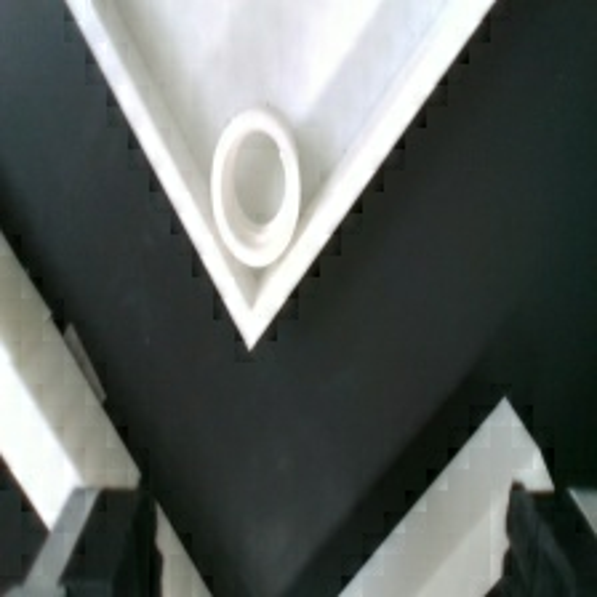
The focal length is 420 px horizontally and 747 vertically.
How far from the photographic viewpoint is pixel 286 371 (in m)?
0.194

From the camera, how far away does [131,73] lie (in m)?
0.148

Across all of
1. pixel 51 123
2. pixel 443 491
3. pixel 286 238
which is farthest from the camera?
pixel 443 491

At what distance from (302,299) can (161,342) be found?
64 mm

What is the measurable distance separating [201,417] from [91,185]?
73 mm

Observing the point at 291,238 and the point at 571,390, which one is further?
the point at 571,390

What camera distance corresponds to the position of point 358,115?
173 mm

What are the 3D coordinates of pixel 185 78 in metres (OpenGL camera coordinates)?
(-0.047, 0.048, -0.168)

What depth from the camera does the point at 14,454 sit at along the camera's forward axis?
0.169 m

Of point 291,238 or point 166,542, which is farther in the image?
point 166,542

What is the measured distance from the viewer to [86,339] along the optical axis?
7.39 inches

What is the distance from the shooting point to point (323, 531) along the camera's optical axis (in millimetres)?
209

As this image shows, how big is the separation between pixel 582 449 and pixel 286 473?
0.144m

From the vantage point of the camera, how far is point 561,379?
19.8 cm

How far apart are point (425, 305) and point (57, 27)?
166 mm

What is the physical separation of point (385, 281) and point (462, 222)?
3.6 cm

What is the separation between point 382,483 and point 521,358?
72mm

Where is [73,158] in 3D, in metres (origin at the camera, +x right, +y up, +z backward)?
(-0.095, 0.031, -0.175)

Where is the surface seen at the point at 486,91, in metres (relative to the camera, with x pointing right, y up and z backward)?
(0.076, 0.047, -0.175)

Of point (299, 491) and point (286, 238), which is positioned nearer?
point (286, 238)

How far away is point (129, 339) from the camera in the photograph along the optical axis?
0.188m

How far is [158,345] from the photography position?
7.46 inches

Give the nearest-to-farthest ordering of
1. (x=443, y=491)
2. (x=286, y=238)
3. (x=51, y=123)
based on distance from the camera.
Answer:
(x=286, y=238) < (x=51, y=123) < (x=443, y=491)
